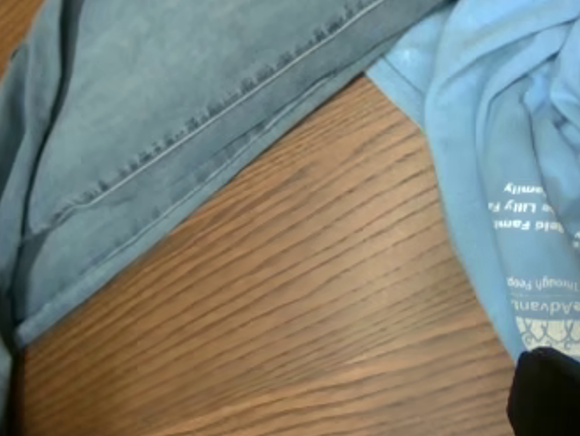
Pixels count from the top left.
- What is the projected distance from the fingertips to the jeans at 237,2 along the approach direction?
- About 327 mm.
